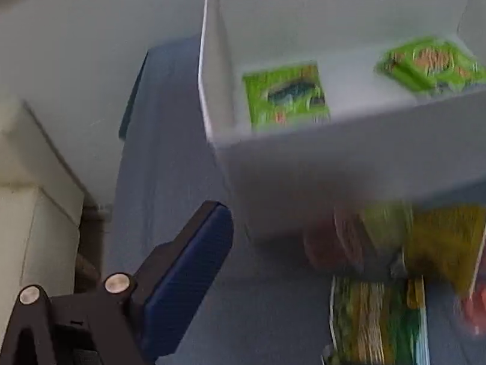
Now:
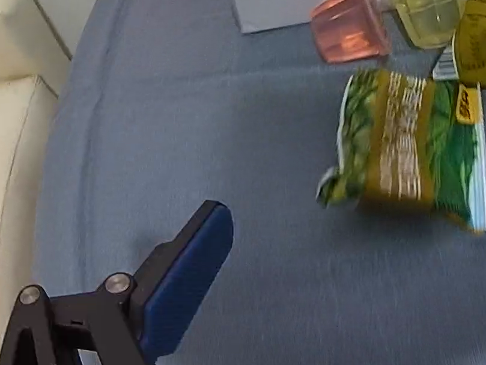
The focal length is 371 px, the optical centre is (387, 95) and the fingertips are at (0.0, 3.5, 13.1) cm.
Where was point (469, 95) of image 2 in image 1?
[415, 287]
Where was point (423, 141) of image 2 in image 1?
[385, 326]
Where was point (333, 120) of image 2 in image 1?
[325, 313]
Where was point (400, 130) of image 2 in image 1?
[369, 324]
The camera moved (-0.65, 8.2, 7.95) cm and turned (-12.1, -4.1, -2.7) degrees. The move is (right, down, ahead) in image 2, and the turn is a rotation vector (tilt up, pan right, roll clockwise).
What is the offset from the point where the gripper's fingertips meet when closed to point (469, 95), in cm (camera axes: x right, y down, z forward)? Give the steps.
In image 1: (415, 287)
Lens distortion: too large to triangulate
Depth by eye ≈ 17.1 cm
Right of the camera = (x − centre x) × depth / focal length = (469 − 387) × 17.1 / 371 = 3.8 cm
Down from the camera = (y − centre y) × depth / focal length = (95 − 95) × 17.1 / 371 = 0.0 cm
Offset = (right, down, depth) − fingertips = (3.8, 0.0, 17.1) − (0.0, 3.5, 13.1) = (3.8, -3.5, 4.0) cm
Between the fingers? no
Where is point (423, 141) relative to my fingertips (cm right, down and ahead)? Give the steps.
In image 1: (385, 326)
Lens distortion: too large to triangulate
Depth by eye ≈ 14.6 cm
Right of the camera = (x − centre x) × depth / focal length = (423 − 387) × 14.6 / 371 = 1.4 cm
Down from the camera = (y − centre y) × depth / focal length = (141 − 95) × 14.6 / 371 = 1.8 cm
Offset = (right, down, depth) − fingertips = (1.4, 1.8, 14.6) − (0.0, 3.5, 13.1) = (1.4, -1.7, 1.5) cm
Between the fingers? no
